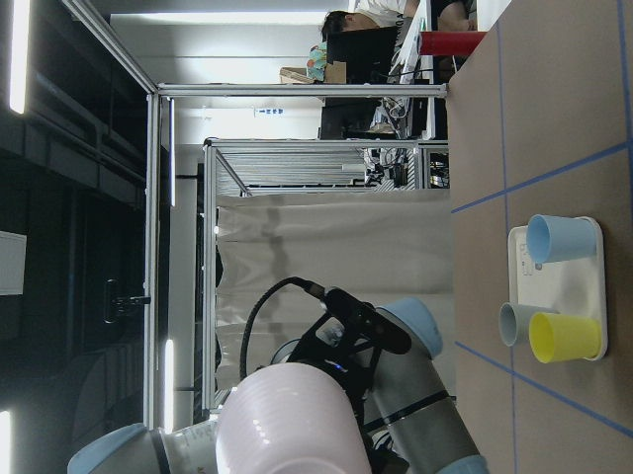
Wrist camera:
[request] Given the point at [223, 208] and the point at [473, 122], return the one closer to the camera.
[reply] the point at [473, 122]
[request] Is the point at [409, 429] set back farther from the camera than the point at [467, 209]?
[reply] no
[request] Please tell me the depth of the pale curtain located at [326, 237] as seen from the camera. Use m.
[reply] roughly 2.00 m
[request] In this photo, does the point at [498, 85] lie less than 0.82 m from the point the shot was taken from?
[reply] no
[request] Compare the point at [468, 118] with the point at [608, 446]: which one is closer to the camera?
[reply] the point at [608, 446]
[request] Next, the distance between the pale curtain located at [326, 237] and the point at [409, 429]. Use m.
[reply] roughly 1.56 m
